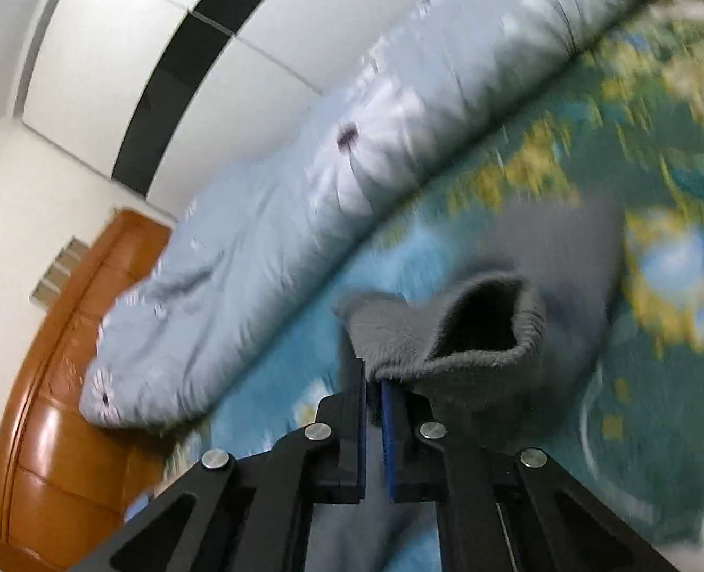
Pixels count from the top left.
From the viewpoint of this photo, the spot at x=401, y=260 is 310 mm away.
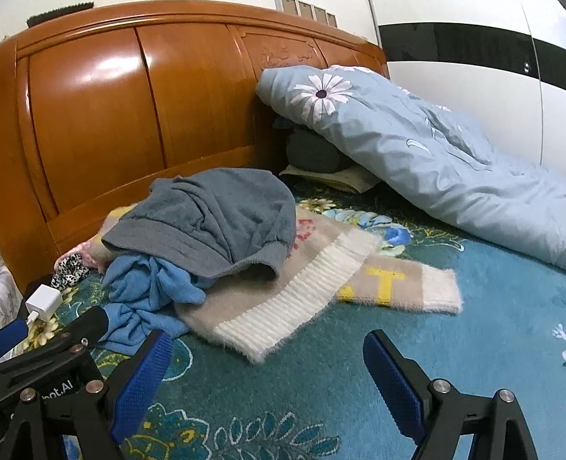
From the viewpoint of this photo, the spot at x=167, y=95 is 486 mm away.
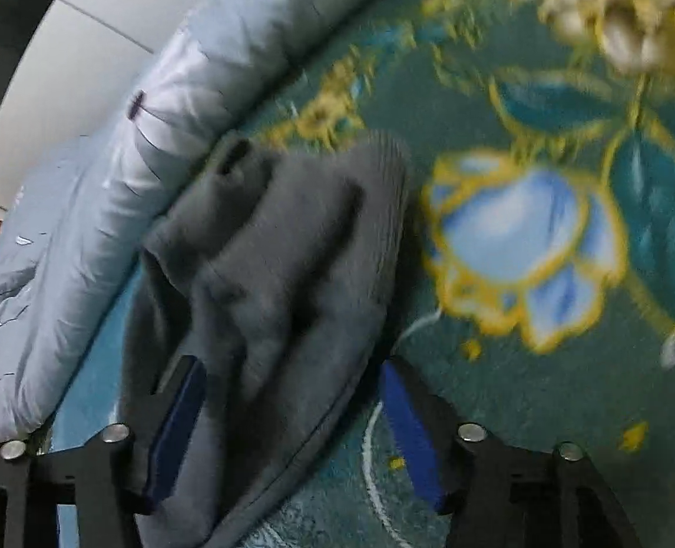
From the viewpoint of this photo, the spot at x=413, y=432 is 84 mm away.
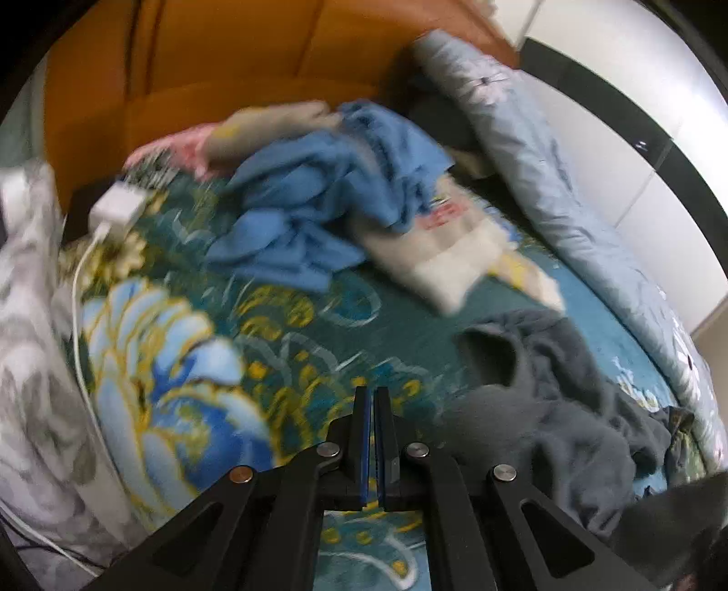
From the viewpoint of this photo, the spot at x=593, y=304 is 428 mm away.
